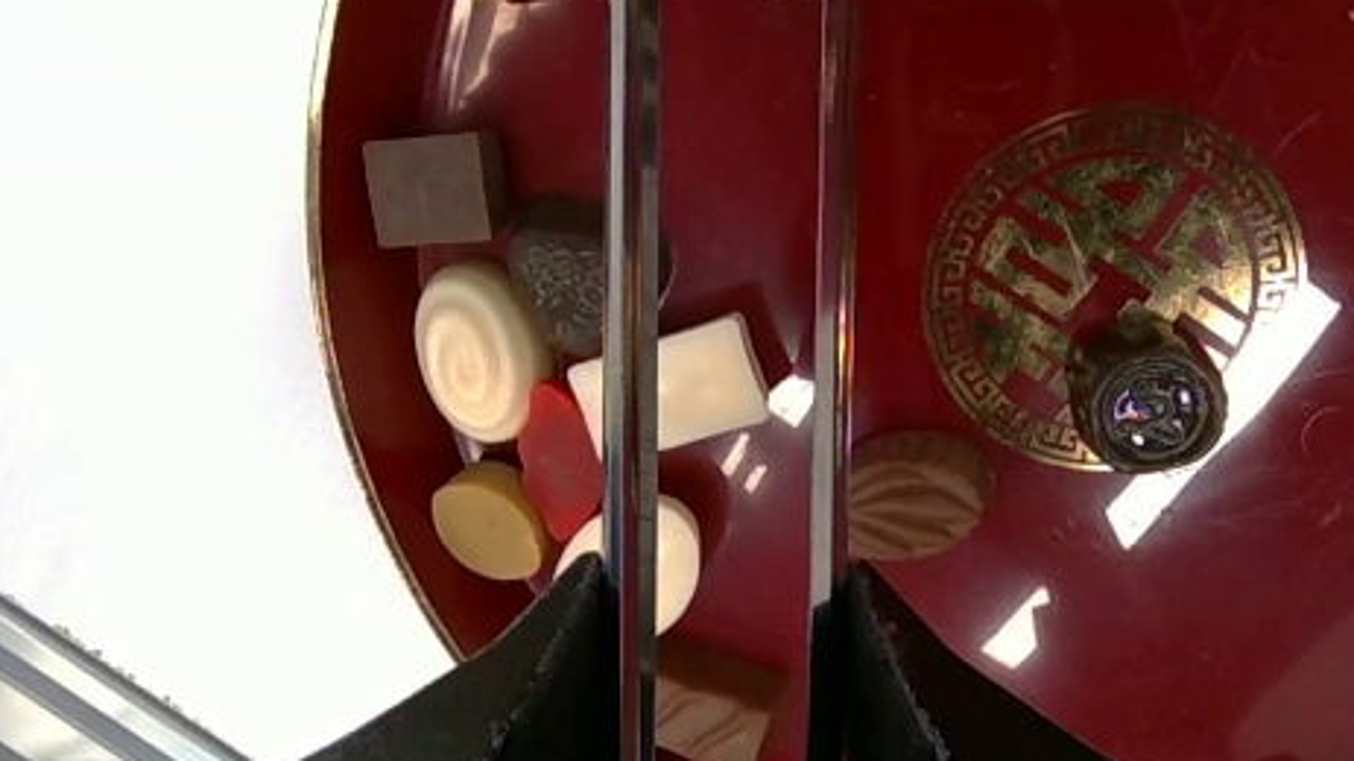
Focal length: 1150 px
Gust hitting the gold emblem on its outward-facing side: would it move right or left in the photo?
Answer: left
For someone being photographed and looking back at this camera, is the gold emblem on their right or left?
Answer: left
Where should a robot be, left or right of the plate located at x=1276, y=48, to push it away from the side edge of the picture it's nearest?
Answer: right
